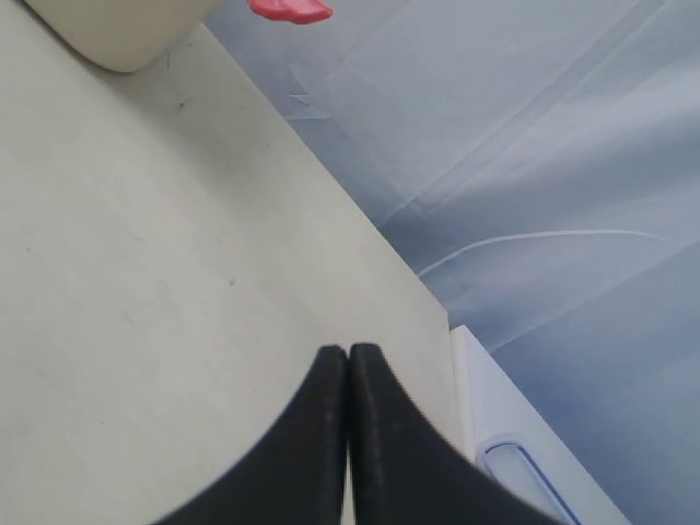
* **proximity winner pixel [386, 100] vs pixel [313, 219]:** pixel [313, 219]
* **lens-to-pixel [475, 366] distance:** 72.8 centimeters
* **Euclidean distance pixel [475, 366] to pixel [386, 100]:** 39.0 centimeters
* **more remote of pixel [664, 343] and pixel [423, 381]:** pixel [664, 343]
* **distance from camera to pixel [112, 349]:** 30.0 centimeters
